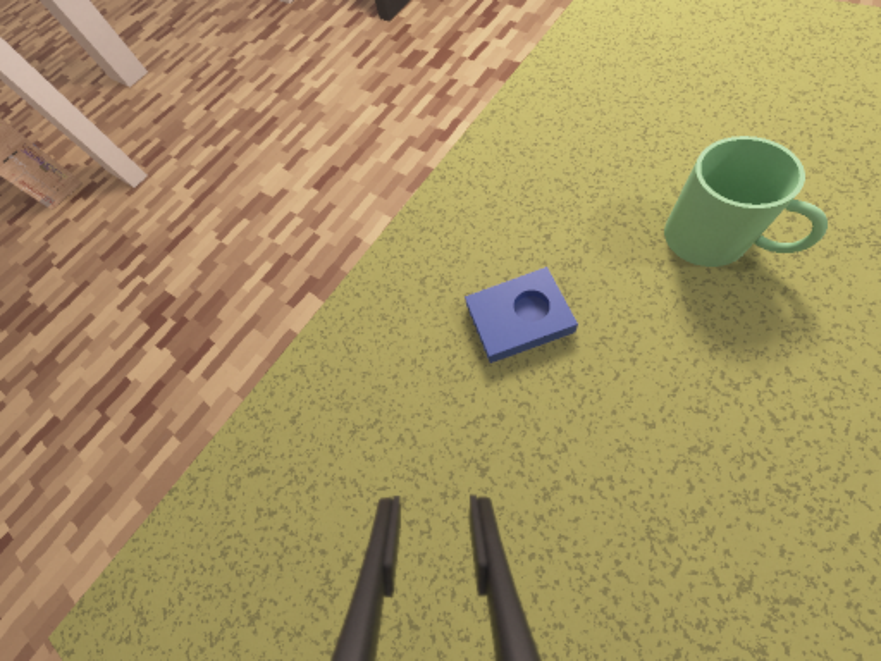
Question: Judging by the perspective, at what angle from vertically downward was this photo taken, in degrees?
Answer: about 26 deg

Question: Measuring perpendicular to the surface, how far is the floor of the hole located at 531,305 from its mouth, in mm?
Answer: about 13 millimeters

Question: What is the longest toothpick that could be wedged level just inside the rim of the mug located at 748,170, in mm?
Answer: about 77 millimeters

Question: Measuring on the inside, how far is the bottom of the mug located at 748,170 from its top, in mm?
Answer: about 88 millimeters

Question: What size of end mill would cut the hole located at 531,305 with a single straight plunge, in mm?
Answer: about 37 millimeters

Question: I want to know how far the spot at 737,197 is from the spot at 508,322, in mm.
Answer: about 277 millimeters

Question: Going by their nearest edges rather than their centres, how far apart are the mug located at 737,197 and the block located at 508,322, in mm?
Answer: about 135 millimeters

